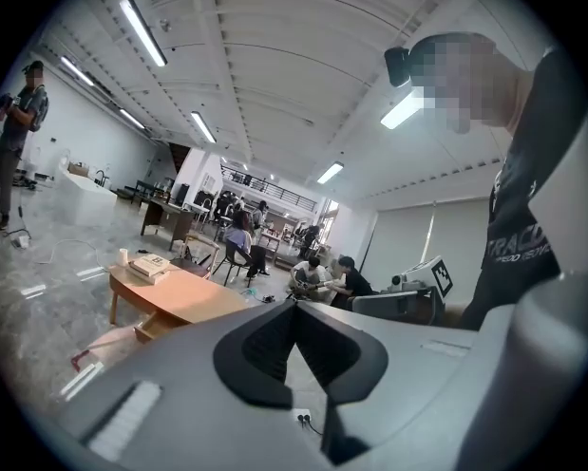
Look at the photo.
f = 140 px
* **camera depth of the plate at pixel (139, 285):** Not found
* **table position in the image:** (180, 294)
